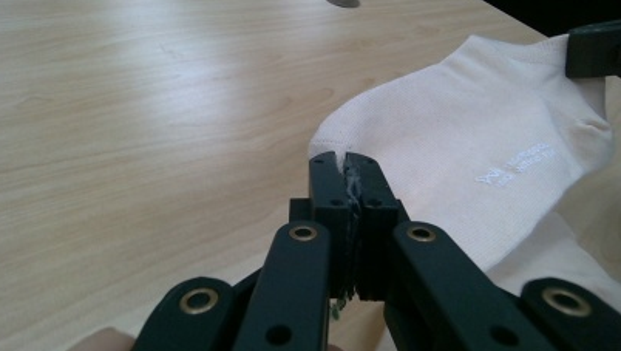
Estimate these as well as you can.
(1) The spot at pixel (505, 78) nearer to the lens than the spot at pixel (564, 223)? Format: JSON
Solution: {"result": true}
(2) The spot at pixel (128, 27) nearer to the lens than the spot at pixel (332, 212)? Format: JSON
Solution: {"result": false}
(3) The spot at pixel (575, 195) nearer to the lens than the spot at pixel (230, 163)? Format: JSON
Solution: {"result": false}
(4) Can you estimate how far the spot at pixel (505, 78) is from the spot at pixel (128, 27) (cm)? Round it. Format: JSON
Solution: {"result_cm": 32}
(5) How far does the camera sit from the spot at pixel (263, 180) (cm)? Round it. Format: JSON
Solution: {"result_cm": 22}
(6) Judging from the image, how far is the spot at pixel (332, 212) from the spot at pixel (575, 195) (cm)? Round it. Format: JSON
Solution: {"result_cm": 28}
